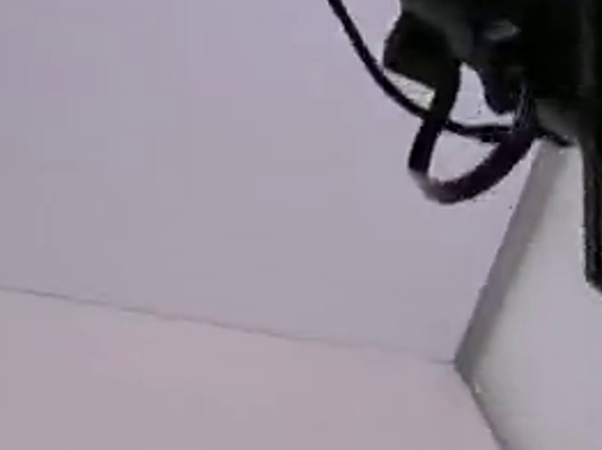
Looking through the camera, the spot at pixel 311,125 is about 828 millimeters away.
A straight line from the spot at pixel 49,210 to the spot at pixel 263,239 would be 201 millimeters long.
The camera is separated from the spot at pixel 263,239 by 863 millimeters.
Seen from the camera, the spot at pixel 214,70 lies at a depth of 793 millimeters.
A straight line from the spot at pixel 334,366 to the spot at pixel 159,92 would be 312 millimeters long.
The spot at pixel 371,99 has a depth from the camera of 828 millimeters.
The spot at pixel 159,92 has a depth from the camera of 793 millimeters.
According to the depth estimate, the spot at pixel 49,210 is 816 millimeters from the camera.
